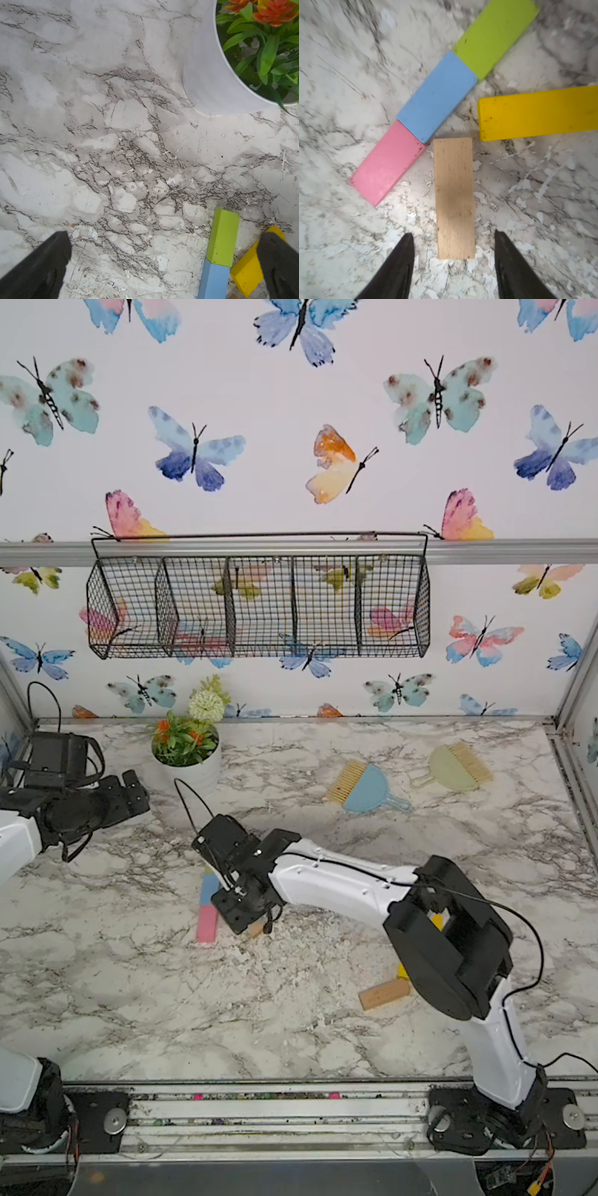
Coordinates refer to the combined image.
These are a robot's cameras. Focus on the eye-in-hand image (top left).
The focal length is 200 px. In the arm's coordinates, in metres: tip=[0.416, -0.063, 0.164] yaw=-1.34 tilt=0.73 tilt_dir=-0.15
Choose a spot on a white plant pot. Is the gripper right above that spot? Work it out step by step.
White plant pot: at (207, 80)
Going straight down, the gripper lands at: (122, 198)
Error right in the picture ≈ 0.069 m
Error up in the picture ≈ 0.114 m
Picture right, in the arm's axes = (cos(yaw), sin(yaw)) = (cos(-1.34), sin(-1.34)) = (0.229, -0.973)
Picture up, in the arm's axes = (-sin(yaw), cos(yaw)) = (0.973, 0.229)
Move = error right * picture right + error up * picture up = 0.069 * (0.229, -0.973) + 0.114 * (0.973, 0.229) = (0.127, -0.041) m
Goal = tip + move = (0.416, -0.063) + (0.127, -0.041) = (0.543, -0.104) m
Distance to move = sqrt(0.127^2 + (-0.041)^2) = 0.133 m
Lined up (within 0.02 m)? 0.133 >= 0.02, so no
